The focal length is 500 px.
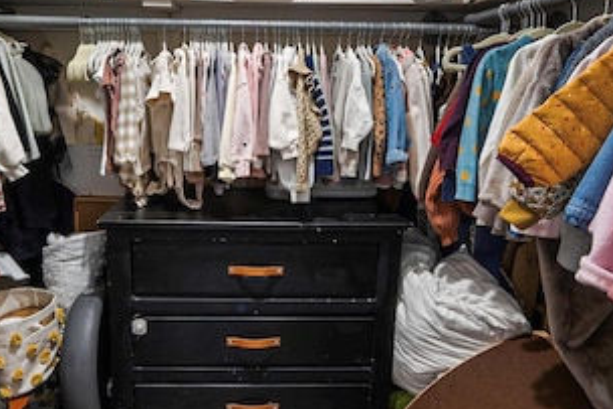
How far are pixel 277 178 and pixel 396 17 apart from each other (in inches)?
35.2

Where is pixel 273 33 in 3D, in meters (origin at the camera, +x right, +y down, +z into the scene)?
(-0.14, -0.65, 1.82)

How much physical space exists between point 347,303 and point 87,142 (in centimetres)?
115

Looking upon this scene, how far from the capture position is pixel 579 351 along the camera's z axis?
1192 mm

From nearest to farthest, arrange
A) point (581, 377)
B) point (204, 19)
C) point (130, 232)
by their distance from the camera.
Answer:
1. point (581, 377)
2. point (130, 232)
3. point (204, 19)

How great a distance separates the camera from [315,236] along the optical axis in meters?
1.60

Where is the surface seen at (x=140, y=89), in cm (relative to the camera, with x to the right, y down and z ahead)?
(-54, -38, 153)

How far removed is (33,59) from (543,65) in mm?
1628

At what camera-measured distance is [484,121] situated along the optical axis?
132cm

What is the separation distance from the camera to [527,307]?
5.54 ft

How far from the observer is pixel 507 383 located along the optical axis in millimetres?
1351

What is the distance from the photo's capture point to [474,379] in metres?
1.41

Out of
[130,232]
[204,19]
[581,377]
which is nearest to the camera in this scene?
[581,377]

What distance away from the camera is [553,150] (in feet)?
2.87

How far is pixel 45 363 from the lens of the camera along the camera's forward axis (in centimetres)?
157

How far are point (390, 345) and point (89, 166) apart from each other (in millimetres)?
1337

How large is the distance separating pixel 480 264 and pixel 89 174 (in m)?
1.50

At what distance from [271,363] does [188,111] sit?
2.82ft

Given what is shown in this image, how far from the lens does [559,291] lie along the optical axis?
116cm

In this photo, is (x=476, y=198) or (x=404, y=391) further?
(x=404, y=391)

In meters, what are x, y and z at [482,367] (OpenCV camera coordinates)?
(0.45, 0.42, 1.43)

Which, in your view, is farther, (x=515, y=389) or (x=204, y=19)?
(x=204, y=19)
